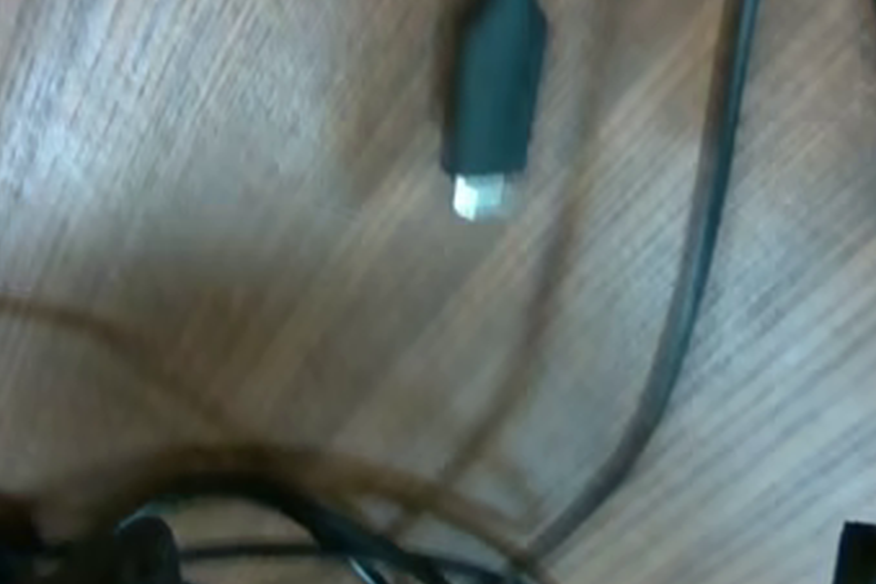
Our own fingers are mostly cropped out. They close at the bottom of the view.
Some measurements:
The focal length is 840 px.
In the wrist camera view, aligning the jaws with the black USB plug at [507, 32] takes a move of 0.1 in to the left and 2.1 in up.
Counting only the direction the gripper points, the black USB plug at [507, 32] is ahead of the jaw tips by 1.5 in.
